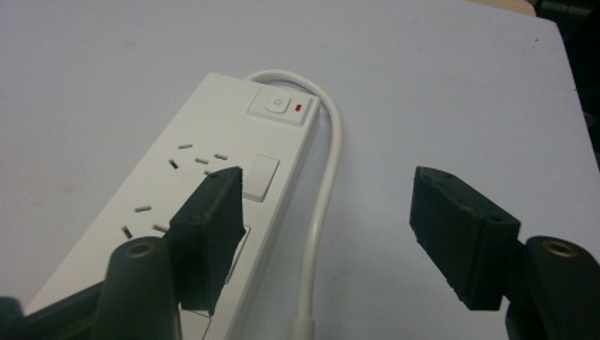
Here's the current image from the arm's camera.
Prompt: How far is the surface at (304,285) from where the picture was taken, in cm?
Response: It's roughly 13.8 cm from the lens.

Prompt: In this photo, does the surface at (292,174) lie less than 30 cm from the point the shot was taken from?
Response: yes

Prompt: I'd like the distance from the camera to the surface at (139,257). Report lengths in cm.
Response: Around 6.5 cm.

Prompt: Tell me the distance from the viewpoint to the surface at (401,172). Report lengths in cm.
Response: It's roughly 20.9 cm from the lens.

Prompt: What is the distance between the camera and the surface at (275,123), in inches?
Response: The depth is 7.8 in.

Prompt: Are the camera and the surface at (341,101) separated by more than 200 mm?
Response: yes

